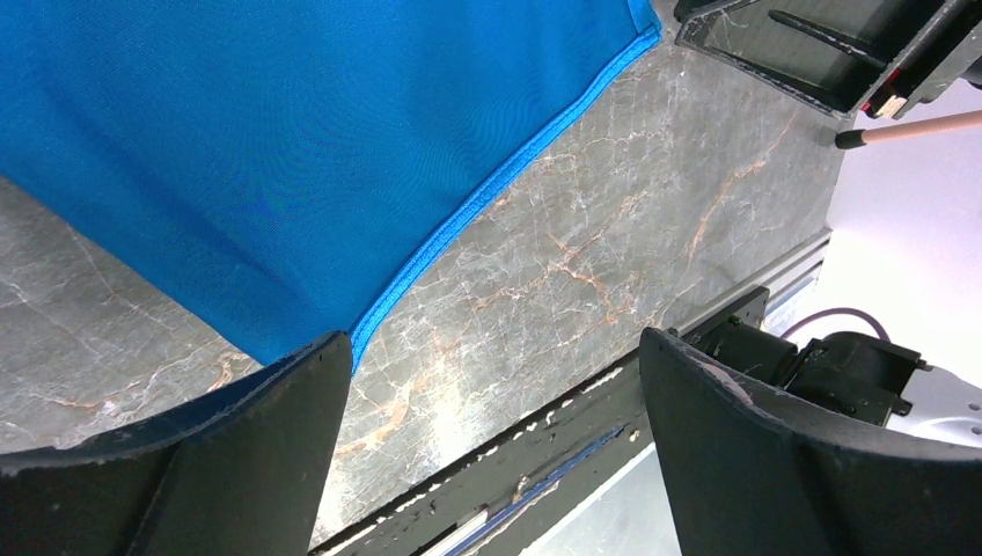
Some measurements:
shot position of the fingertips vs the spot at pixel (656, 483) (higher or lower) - Higher.
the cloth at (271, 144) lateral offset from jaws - 68 millimeters to the left.
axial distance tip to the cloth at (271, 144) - 50 millimeters.
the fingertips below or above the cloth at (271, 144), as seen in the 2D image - Below.
